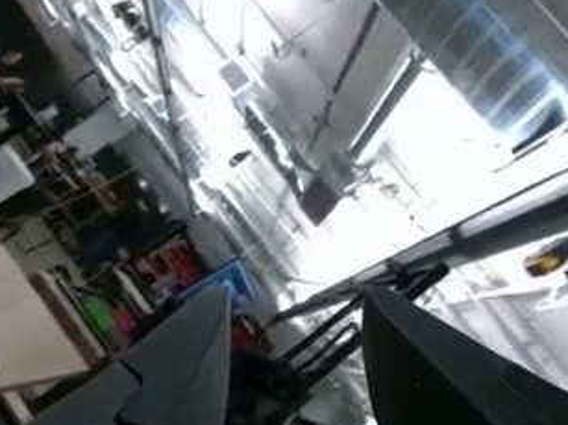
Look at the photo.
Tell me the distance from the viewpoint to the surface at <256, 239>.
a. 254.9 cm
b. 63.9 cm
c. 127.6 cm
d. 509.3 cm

d.

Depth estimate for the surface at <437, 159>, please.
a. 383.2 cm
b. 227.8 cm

a.

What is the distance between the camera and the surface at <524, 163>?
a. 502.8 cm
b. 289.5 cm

b.

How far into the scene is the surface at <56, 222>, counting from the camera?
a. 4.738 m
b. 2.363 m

a.

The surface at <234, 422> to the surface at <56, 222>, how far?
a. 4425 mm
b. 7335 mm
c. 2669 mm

a.

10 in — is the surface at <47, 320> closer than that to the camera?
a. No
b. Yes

a.

